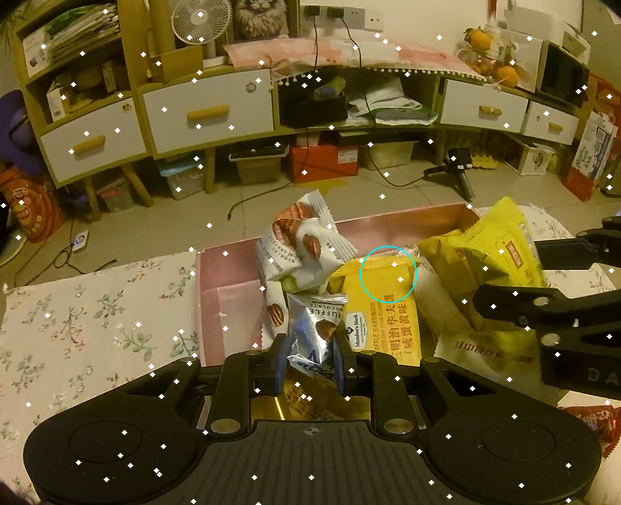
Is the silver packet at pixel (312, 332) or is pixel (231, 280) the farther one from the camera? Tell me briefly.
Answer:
Pixel (231, 280).
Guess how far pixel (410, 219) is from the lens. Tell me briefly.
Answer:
Maybe 25.6 cm.
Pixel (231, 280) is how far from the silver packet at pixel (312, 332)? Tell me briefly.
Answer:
Roughly 11.8 cm in a straight line.
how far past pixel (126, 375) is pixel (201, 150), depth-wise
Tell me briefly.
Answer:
Something like 69.2 cm.
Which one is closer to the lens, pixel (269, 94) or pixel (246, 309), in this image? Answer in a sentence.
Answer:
Pixel (246, 309) is closest.
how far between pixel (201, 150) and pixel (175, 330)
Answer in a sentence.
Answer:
That's roughly 80.6 cm.
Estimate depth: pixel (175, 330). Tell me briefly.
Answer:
Approximately 21.7 cm.
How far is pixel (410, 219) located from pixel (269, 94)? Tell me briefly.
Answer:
Around 67.6 cm, point to point.
